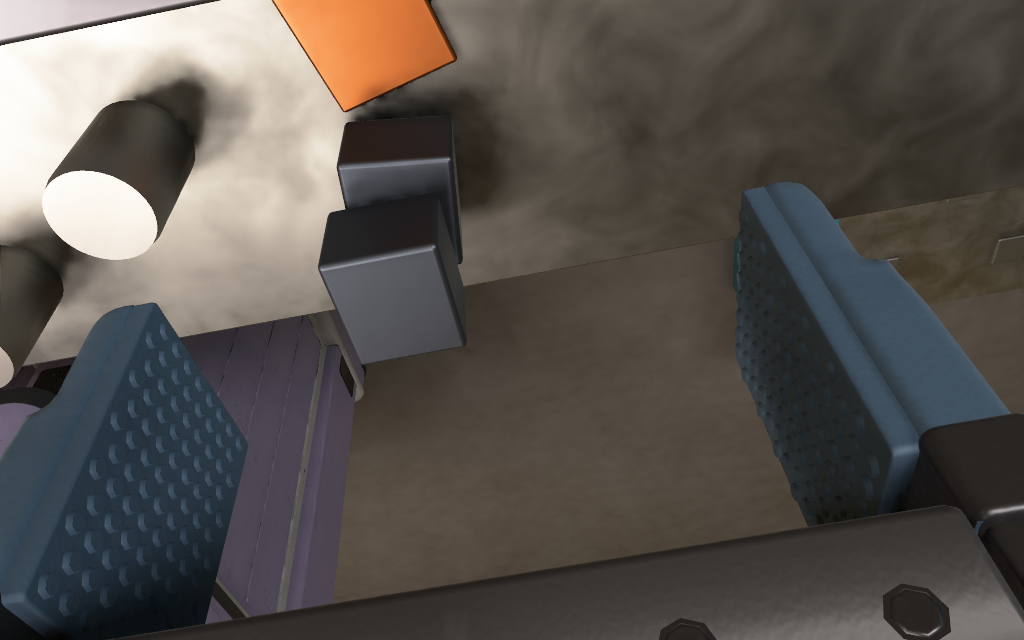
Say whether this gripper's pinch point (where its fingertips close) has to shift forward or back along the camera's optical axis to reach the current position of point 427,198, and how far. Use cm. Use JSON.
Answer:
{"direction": "forward", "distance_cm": 25.6}

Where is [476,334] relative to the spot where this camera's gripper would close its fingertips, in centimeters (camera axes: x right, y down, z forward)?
(-7.2, 3.1, 154.7)

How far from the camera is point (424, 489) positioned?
2041mm

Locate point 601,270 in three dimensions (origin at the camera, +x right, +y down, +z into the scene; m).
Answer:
(0.190, -0.105, 1.585)

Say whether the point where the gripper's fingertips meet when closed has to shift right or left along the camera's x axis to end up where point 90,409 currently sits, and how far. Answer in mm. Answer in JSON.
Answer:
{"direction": "left", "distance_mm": 51}

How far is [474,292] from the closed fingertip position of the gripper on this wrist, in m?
1.470

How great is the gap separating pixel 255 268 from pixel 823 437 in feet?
1.425

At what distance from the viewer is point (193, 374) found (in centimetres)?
12.9

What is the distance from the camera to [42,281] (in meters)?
0.454

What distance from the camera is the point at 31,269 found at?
1.477 ft

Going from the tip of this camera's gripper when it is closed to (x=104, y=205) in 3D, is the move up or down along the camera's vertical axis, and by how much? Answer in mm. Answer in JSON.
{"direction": "up", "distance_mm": 57}

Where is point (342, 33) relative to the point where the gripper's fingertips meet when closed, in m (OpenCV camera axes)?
(-0.078, -0.148, 0.249)

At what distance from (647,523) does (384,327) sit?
2001 millimetres

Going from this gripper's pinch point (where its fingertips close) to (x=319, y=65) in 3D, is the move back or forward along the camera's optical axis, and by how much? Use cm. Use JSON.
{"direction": "forward", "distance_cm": 25.9}

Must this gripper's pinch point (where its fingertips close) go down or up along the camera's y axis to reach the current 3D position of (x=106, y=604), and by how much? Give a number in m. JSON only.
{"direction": "down", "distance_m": 0.035}

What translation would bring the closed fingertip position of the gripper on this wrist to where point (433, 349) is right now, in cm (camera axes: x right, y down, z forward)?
(-3.4, 1.4, 26.8)

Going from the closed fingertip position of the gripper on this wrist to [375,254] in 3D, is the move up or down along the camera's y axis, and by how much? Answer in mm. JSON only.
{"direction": "up", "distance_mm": 33}

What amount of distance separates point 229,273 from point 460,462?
1.552 metres

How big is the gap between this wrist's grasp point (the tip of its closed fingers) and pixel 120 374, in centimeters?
5.4

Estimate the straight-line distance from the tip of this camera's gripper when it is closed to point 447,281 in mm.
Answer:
243
